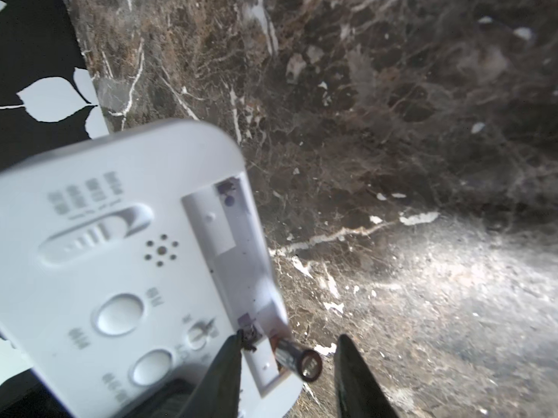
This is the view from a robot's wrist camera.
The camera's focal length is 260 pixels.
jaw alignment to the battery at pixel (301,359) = Right: 0.2 inches; down: 0.5 inches
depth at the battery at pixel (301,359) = 4.0 inches
